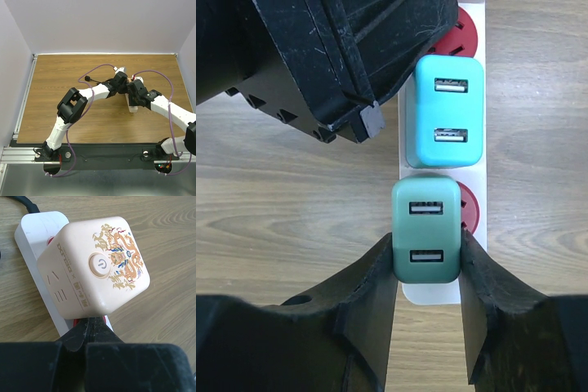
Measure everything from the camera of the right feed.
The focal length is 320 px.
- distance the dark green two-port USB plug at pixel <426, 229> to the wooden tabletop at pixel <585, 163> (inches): 6
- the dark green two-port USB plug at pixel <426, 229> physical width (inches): 1
